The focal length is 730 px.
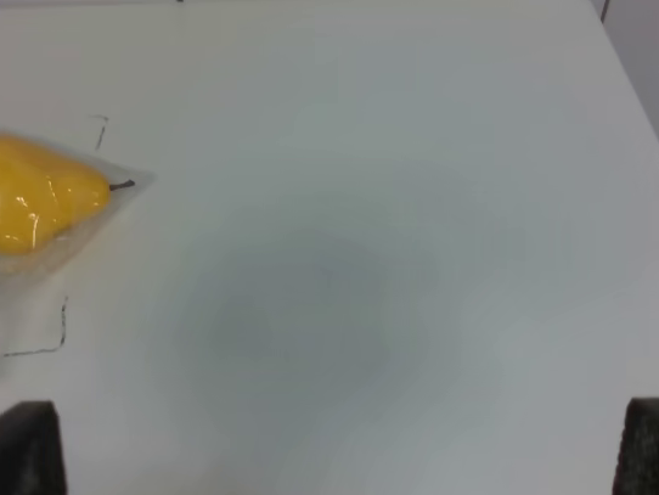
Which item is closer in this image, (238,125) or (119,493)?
(119,493)

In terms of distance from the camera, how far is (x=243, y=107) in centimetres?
59.5

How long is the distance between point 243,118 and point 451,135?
164 mm

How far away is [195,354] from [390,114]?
0.846 ft

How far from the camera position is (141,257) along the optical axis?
1.599 ft

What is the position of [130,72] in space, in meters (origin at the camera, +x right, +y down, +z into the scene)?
(-0.172, -0.151, 0.635)

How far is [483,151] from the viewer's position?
1.789 ft

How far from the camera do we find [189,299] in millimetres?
460

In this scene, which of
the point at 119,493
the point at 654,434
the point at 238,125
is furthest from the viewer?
the point at 238,125

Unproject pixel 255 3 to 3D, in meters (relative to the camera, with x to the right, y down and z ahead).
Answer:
(-0.070, -0.232, 0.706)

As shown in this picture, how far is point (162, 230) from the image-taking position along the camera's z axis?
0.503 metres

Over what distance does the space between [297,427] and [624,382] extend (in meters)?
0.181

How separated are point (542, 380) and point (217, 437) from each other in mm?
183

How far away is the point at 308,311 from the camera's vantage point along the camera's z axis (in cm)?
45.0

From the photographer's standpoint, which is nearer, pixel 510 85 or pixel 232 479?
pixel 232 479

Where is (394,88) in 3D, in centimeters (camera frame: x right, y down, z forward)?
(5.3, -13.0, 60.4)

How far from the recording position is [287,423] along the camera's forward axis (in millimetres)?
398

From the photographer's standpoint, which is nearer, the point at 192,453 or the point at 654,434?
the point at 654,434

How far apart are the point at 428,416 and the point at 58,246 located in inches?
10.68

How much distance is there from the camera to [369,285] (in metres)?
0.463

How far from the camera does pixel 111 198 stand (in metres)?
0.526

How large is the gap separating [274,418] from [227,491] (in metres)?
0.047

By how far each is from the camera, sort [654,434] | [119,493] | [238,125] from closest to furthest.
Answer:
[654,434] < [119,493] < [238,125]
